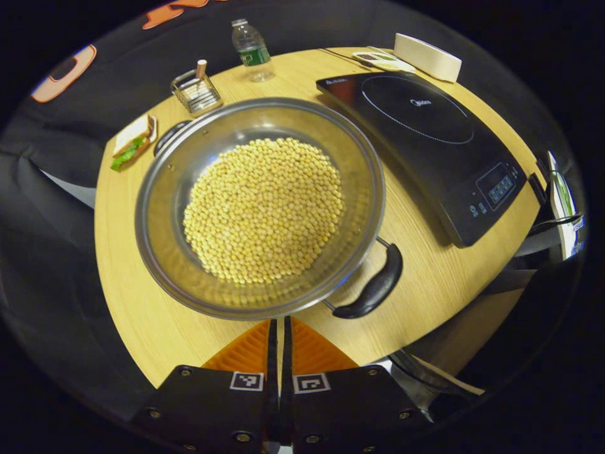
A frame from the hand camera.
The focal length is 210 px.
lens-to-pot at pixel 260,208 distance:
8.6 in
depth of the sandwich at pixel 133,142:
10.7 in
proximity winner the point at 355,84 vs the wooden table at pixel 431,277:
the wooden table at pixel 431,277
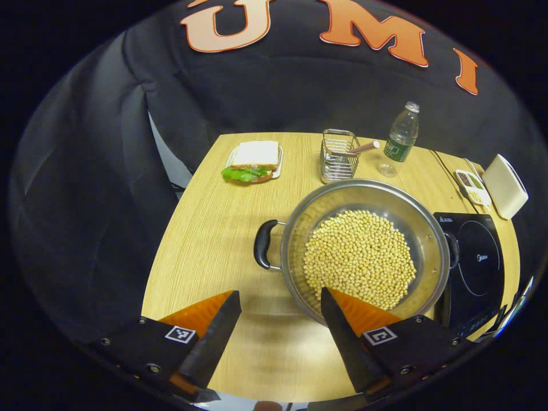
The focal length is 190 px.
lens-to-wooden table at pixel 210,240 distance:
12.6 in
depth of the sandwich plate at pixel 254,160:
15.3 in
proximity winner the point at 285,214 vs the point at 245,120:
the point at 285,214
